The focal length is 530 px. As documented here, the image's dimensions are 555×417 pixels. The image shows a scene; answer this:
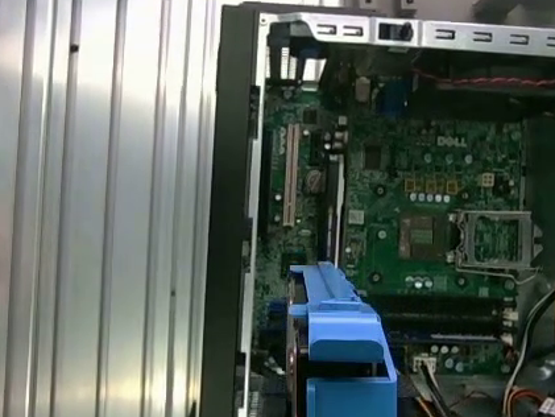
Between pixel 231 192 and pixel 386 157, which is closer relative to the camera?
pixel 231 192

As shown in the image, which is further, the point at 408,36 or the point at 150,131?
the point at 150,131

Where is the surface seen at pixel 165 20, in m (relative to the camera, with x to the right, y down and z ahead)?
(-0.101, -0.170, 0.473)

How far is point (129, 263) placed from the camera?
47.0 cm

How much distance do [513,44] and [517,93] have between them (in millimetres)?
31

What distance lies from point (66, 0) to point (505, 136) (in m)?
0.410

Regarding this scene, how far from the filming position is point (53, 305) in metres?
0.470

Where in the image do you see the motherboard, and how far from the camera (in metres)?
[435, 217], 0.448 metres

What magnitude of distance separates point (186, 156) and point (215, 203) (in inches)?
7.48

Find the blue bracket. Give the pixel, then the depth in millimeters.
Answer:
[343, 383], 123 millimeters

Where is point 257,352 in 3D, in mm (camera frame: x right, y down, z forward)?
(-16, 118, 432)

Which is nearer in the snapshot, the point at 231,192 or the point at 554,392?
the point at 231,192

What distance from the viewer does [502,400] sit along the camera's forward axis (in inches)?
17.77

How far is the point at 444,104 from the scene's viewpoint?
1.154ft

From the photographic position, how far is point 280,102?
45.0cm

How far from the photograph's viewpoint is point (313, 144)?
442mm

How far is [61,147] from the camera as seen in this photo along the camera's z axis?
471 mm

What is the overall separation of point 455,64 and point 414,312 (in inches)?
8.68

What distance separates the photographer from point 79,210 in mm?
471
